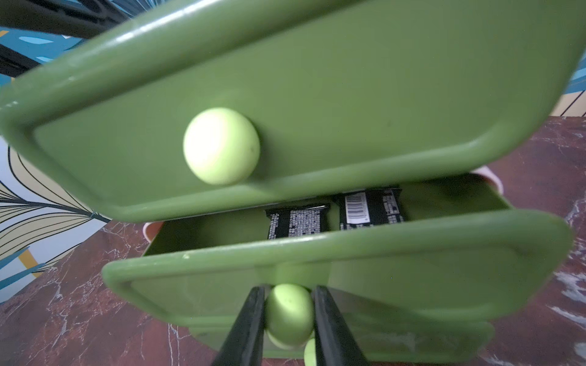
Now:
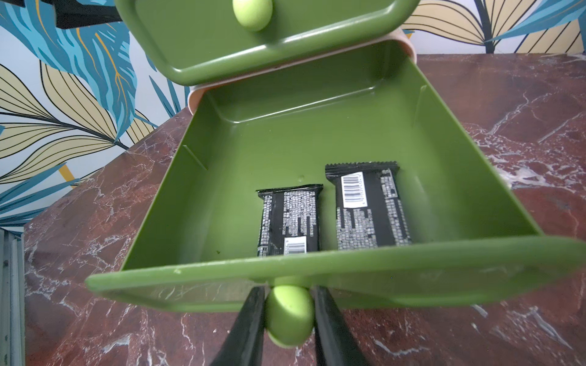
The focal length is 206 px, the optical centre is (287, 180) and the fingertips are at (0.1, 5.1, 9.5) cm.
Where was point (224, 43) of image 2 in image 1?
[186, 183]
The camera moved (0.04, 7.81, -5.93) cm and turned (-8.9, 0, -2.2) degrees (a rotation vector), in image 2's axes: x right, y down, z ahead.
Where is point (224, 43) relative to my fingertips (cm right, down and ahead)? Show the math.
Match in image 1: (186, 183)
Lens distortion: small, but non-square pixels can throw off triangulation
Estimated depth ~ 15.1 cm
Right of the camera ~ -4.6 cm
Down from the camera ~ -9.4 cm
From the fingertips = (right, down, depth) - fingertips = (-4.6, -9.4, 15.1) - (0.1, 5.1, 9.5) = (-4.7, -14.5, 5.6) cm
Is that point where the fingertips would close? no
